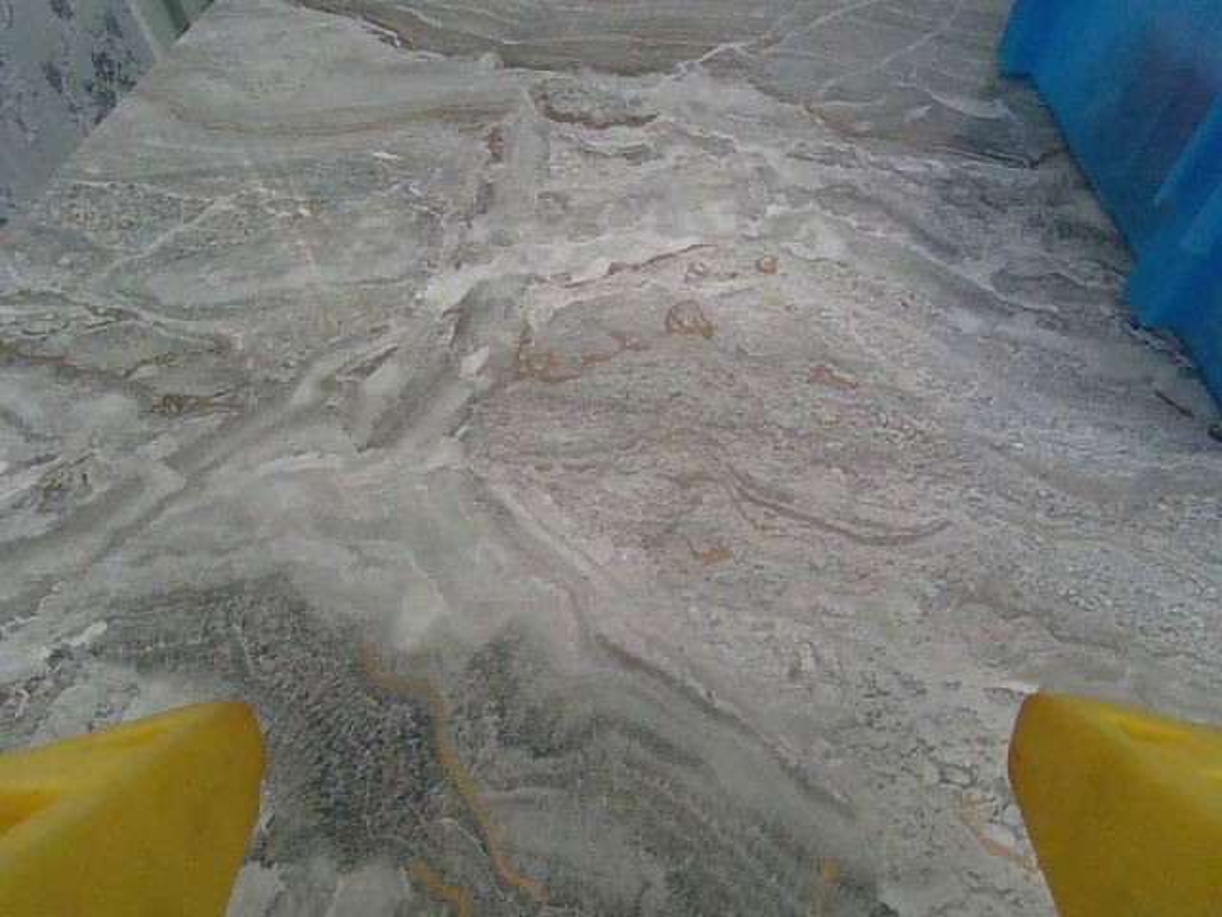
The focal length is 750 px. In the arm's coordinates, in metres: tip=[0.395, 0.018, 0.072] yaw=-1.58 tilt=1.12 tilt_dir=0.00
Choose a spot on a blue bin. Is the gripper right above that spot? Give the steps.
Blue bin: at (1127, 71)
Where the gripper would land: (637, 840)
Gap right in the image: about 0.149 m
Gap up in the image: about 0.198 m
Image right, in the arm's axes = (cos(yaw), sin(yaw)) = (cos(-1.58), sin(-1.58)) = (-0.009, -1.000)
Image up, in the arm's axes = (-sin(yaw), cos(yaw)) = (1.000, -0.009)
Move = gap right * image right + gap up * image up = 0.149 * (-0.009, -1.000) + 0.198 * (1.000, -0.009) = (0.197, -0.151) m
Target = tip + move = (0.395, 0.018) + (0.197, -0.151) = (0.592, -0.133) m
Length of the move = sqrt(0.197^2 + (-0.151)^2) = 0.248 m
Lined up (within 0.02 m)? 0.248 >= 0.02, so no
